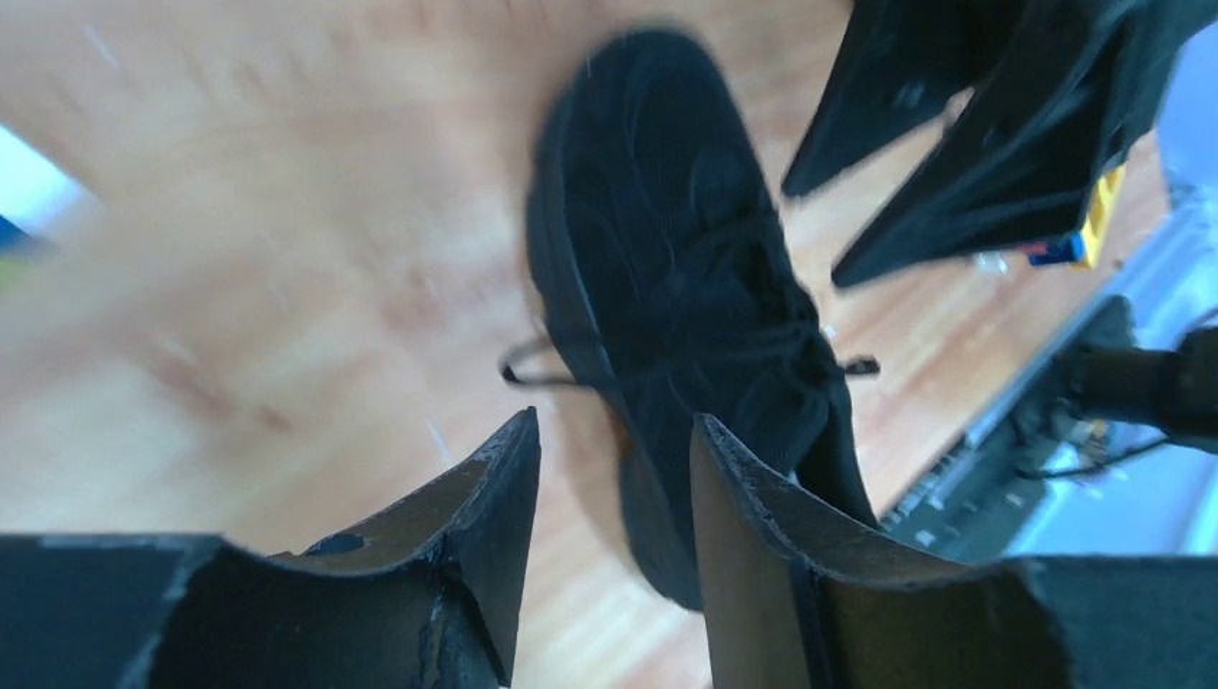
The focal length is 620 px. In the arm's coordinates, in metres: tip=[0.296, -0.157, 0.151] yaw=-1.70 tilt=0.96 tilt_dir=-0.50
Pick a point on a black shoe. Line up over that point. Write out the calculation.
Black shoe: at (682, 326)
Going straight down, the gripper lands at: (462, 381)
Gap right in the picture ~ 0.076 m
Gap up in the picture ~ 0.026 m
Picture right, in the arm's axes = (cos(yaw), sin(yaw)) = (cos(-1.70), sin(-1.70)) = (-0.129, -0.992)
Picture up, in the arm's axes = (-sin(yaw), cos(yaw)) = (0.992, -0.129)
Move = gap right * picture right + gap up * picture up = 0.076 * (-0.129, -0.992) + 0.026 * (0.992, -0.129) = (0.016, -0.079) m
New position = tip + move = (0.296, -0.157) + (0.016, -0.079) = (0.312, -0.236) m
Length of the move = sqrt(0.016**2 + (-0.079)**2) = 0.081 m
Already lined up (within 0.02 m)? 0.081 >= 0.02, so no
